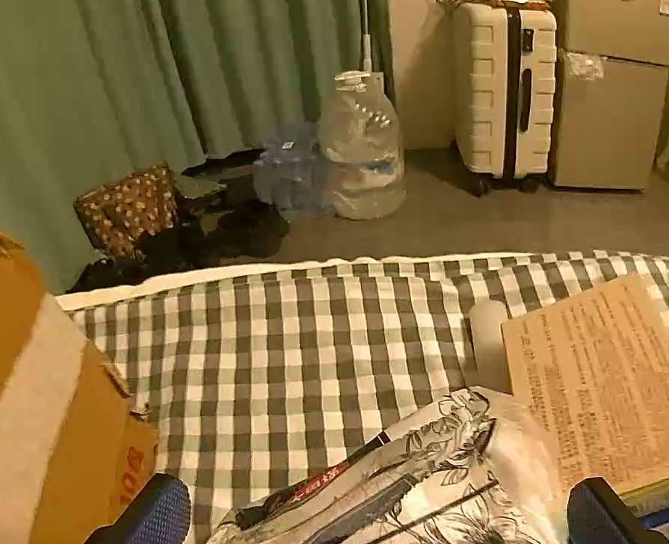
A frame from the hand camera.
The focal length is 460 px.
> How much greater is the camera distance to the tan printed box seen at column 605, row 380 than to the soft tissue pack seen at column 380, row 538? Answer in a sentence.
The tan printed box seen at column 605, row 380 is farther by 3.0 cm.
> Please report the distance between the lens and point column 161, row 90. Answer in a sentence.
That's 166.6 cm.
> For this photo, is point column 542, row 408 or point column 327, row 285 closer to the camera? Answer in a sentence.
The nearer one is point column 542, row 408.
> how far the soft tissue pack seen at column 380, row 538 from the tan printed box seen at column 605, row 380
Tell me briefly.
Roughly 10.3 cm in a straight line.
